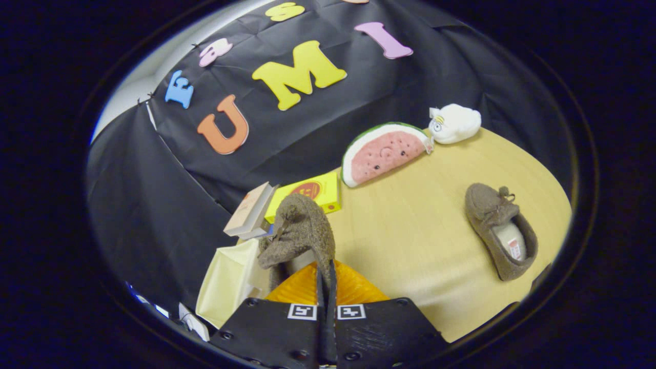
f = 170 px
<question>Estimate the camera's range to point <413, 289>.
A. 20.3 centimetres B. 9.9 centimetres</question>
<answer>A</answer>
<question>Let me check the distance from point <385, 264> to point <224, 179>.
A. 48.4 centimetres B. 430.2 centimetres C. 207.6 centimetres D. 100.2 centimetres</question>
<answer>D</answer>
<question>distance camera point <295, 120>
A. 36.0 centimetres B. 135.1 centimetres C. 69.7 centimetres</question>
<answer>C</answer>
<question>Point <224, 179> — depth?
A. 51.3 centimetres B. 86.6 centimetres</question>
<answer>B</answer>
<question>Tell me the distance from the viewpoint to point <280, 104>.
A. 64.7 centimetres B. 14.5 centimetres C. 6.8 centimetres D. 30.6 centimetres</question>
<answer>A</answer>
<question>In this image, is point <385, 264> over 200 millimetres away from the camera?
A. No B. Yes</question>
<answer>B</answer>
